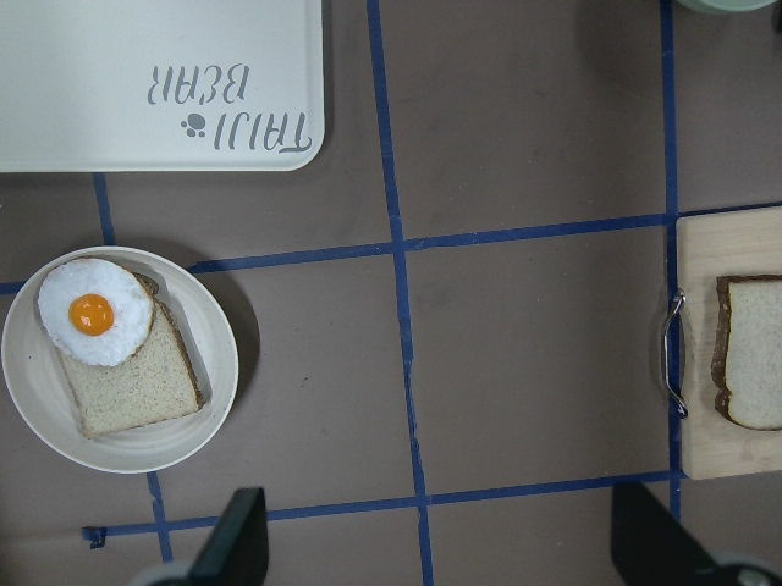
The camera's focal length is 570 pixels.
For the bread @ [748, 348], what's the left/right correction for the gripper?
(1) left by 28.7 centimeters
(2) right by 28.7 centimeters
(2)
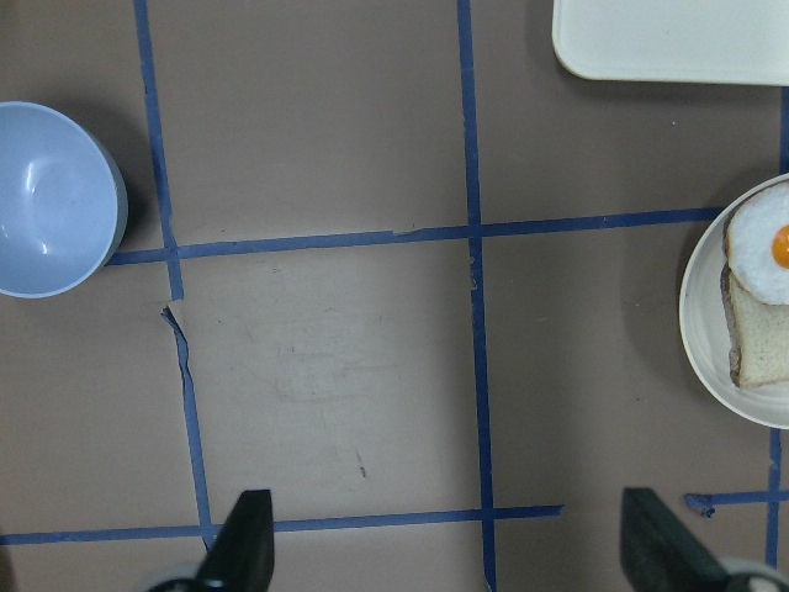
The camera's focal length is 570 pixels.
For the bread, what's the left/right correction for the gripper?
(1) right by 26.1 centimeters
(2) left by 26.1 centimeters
(1)
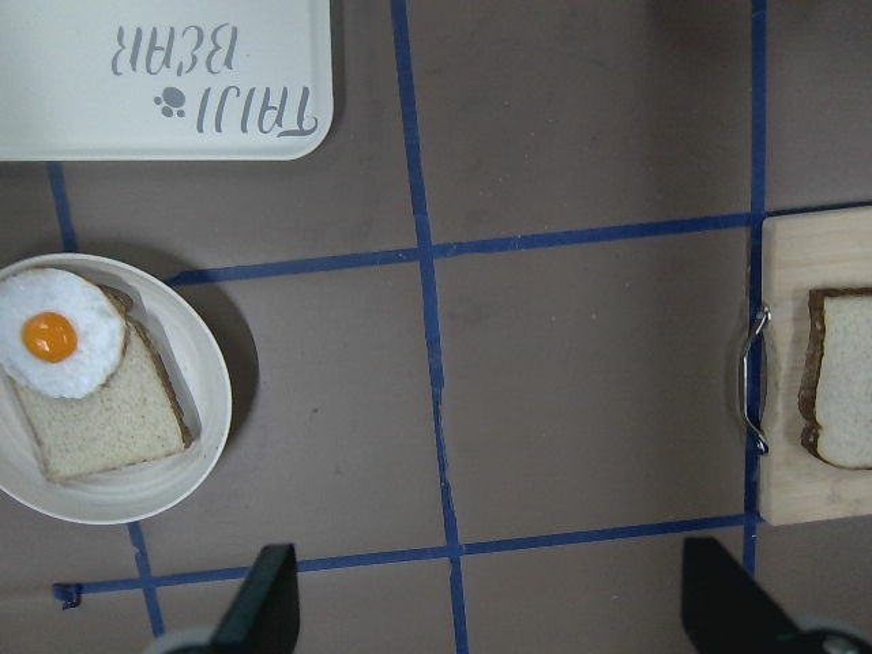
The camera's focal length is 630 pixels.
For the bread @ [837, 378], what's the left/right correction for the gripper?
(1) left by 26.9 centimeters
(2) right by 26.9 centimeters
(2)
